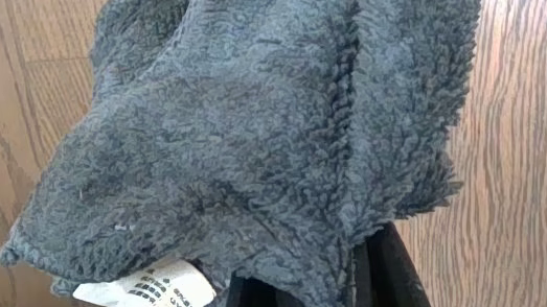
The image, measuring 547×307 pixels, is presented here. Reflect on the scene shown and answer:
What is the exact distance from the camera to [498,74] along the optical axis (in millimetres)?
416

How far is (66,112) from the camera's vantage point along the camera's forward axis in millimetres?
431

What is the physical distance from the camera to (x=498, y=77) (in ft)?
1.366

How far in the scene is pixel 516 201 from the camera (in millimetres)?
437

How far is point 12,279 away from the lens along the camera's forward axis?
46.6cm

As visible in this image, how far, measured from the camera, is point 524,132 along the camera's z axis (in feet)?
1.393

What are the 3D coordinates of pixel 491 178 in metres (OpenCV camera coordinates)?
(0.138, 0.016, 0.433)

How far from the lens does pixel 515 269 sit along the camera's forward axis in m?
0.450

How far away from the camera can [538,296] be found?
17.92 inches

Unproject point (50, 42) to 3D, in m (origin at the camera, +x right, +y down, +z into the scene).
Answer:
(-0.136, -0.067, 0.419)

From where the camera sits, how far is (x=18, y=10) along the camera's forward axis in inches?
16.34
